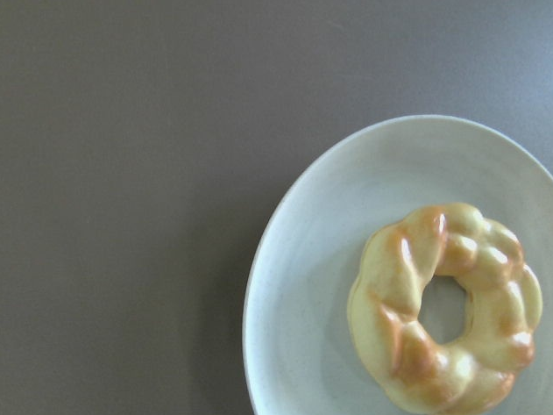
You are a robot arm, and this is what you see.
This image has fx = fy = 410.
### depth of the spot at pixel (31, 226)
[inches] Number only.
6.7

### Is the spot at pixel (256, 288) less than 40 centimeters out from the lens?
Yes

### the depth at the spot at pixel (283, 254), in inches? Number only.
7.6

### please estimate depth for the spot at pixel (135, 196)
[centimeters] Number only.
18.2

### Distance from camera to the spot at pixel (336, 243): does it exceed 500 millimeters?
No

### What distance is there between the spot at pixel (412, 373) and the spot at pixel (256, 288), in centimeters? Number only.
8.0

